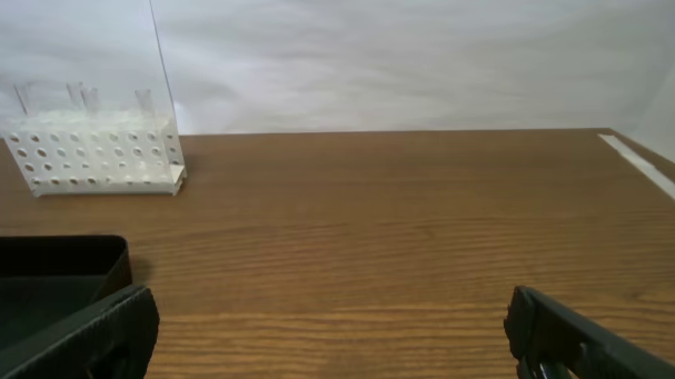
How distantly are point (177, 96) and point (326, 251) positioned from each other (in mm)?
386

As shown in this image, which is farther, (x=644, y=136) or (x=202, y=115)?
(x=644, y=136)

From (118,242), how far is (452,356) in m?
0.296

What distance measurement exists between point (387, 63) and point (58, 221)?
19.56 inches

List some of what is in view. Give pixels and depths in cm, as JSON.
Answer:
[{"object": "rack", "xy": [95, 156], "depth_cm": 43.0}, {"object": "pale wall", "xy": [423, 59], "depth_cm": 58.6}]

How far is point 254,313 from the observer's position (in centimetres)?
30.2

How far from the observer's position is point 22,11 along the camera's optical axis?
1.636 ft

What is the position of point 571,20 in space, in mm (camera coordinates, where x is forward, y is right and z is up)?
(573, 362, 263)

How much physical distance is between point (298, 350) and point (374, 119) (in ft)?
1.461

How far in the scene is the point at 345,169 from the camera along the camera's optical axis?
0.522 m

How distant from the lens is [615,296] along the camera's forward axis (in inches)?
13.00

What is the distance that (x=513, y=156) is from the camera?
57.2cm

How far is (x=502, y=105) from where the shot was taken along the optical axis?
63.7 centimetres

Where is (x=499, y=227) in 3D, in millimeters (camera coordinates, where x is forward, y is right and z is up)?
(414, 184, -43)

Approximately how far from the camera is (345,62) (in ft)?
1.904

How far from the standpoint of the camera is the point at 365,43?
567mm

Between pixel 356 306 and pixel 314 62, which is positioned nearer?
pixel 356 306
